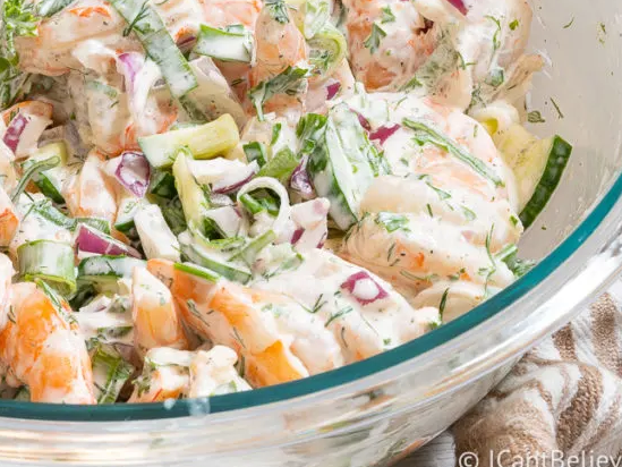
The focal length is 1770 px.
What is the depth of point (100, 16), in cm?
41.1
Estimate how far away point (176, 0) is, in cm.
41.5
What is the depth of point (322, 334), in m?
0.353
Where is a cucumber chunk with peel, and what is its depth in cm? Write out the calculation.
Location: (533, 167)
Endpoints: (523, 127), (539, 213)
Apparent size = √((539 − 523)² + (213 − 127)²) = 87 px
Actual size ≈ 2.1 cm
Depth = focal length × actual size ÷ apparent size = 1770 × 2.1 ÷ 87 = 42.7 cm
